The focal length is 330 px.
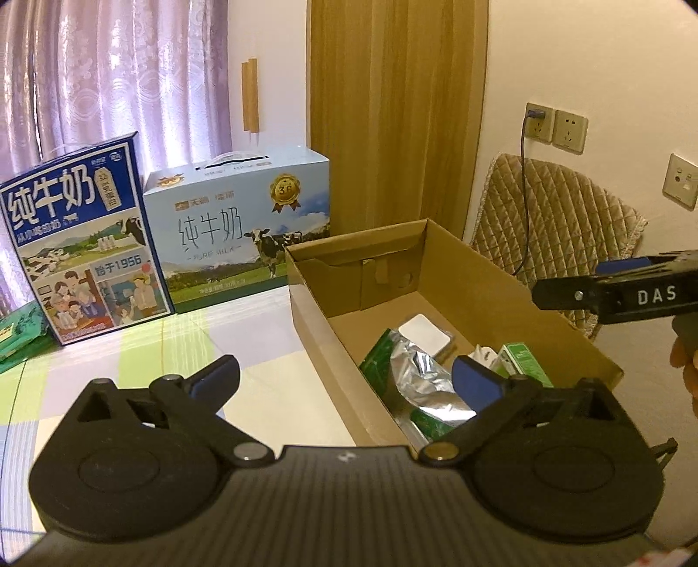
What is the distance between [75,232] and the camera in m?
0.31

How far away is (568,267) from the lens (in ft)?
1.93

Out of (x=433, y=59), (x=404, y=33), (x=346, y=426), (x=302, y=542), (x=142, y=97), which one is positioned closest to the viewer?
(x=302, y=542)

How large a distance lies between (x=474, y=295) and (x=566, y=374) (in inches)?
6.22

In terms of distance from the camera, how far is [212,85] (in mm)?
1014

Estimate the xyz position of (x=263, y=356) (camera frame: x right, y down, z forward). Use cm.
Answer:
(-10.8, 10.0, 39.9)

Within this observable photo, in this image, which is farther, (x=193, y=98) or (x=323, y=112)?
(x=193, y=98)

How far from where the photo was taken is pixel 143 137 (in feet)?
3.27

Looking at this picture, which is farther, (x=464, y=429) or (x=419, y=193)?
(x=419, y=193)

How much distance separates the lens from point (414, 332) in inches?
15.09

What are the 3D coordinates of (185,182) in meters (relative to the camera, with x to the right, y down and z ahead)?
(-0.213, -0.127, 0.377)

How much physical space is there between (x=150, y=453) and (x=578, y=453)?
0.293 ft

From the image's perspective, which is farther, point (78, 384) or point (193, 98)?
point (193, 98)

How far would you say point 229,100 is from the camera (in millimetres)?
1072

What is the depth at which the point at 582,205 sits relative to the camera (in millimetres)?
536

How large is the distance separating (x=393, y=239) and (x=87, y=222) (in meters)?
0.41

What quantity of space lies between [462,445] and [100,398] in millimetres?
98

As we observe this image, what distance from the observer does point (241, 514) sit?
4.1cm

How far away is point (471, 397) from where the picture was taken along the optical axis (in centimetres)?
11.6

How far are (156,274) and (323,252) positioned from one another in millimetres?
244

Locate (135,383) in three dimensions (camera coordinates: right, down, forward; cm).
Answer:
(-27.4, 13.4, 34.1)

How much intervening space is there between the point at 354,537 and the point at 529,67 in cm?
87.2

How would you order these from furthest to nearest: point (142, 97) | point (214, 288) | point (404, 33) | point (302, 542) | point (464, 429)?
point (142, 97) → point (404, 33) → point (214, 288) → point (464, 429) → point (302, 542)
